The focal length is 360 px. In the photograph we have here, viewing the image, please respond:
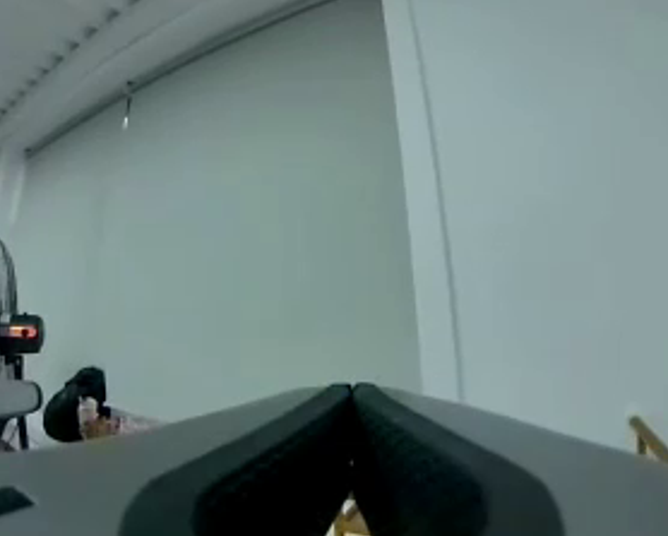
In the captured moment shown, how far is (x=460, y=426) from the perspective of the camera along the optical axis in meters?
0.082

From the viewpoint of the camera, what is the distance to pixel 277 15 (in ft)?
4.613

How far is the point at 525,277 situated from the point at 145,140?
188.4 cm

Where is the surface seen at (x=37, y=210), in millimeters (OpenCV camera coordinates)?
(-2285, -370, 2348)

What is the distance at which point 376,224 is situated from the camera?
3.838 feet

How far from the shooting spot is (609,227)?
755mm

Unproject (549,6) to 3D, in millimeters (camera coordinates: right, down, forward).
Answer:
(645, -769, 804)

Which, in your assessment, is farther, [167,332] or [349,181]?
[167,332]

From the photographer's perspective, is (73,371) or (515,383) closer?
(515,383)

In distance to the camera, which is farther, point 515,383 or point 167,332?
point 167,332

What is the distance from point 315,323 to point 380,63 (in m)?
0.967

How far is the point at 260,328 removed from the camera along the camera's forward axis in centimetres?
135.3

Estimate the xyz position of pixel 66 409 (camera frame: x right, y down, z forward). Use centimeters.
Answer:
(-144.5, 80.5, 171.0)

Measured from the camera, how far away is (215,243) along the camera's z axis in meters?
1.474

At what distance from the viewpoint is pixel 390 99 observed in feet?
3.822

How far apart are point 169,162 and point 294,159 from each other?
29.06 inches

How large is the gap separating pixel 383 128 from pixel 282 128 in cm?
42.7

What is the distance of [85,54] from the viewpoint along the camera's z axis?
5.869 feet

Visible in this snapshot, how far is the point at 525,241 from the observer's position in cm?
85.1

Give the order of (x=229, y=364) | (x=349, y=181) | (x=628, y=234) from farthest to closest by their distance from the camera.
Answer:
(x=229, y=364), (x=349, y=181), (x=628, y=234)

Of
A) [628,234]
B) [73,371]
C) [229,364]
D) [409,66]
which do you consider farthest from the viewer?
[73,371]

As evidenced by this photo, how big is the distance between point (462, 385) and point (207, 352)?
40.05 inches

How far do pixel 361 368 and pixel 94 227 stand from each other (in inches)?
68.81
